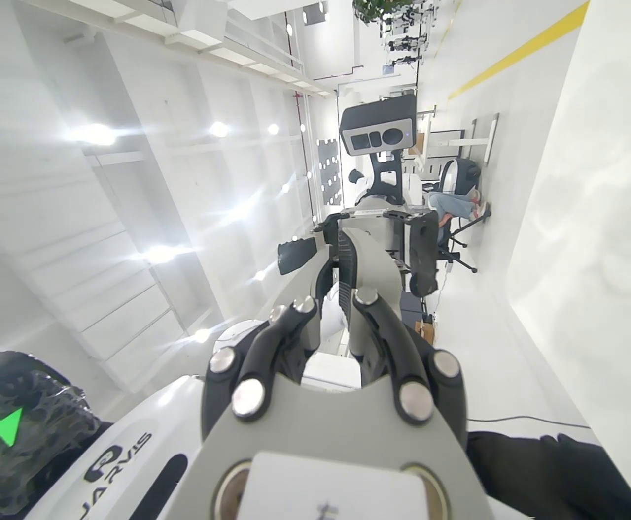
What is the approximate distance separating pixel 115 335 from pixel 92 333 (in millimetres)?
278

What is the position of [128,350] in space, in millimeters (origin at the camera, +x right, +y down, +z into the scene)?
(-3283, 1723, 3516)

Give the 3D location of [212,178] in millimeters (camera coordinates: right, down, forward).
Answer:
(-2454, -1307, 4417)

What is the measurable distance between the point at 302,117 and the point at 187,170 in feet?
13.651

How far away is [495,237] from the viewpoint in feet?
6.672

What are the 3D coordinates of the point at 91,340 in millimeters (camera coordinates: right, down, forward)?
(-3491, 1404, 3163)

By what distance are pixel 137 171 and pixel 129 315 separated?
2.342m

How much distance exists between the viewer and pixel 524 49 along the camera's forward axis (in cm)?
171.0

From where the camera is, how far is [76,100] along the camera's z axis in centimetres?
308.4

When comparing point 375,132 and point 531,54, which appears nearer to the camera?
point 375,132

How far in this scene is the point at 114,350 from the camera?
3.375 m

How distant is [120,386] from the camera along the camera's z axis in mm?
3453

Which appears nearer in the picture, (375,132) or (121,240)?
(375,132)

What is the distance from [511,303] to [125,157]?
193.48 inches

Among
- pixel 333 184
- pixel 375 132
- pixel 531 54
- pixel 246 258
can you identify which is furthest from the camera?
pixel 333 184

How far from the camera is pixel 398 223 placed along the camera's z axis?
0.192 meters

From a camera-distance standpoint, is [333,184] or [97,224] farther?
[333,184]

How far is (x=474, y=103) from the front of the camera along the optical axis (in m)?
2.747

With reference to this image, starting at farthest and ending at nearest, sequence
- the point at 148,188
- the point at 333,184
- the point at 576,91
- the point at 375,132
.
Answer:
1. the point at 333,184
2. the point at 148,188
3. the point at 576,91
4. the point at 375,132

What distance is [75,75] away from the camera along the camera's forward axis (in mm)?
3073

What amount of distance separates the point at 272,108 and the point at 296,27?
2.576 meters

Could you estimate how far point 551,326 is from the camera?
0.335 meters

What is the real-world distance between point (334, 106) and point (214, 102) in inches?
145.30
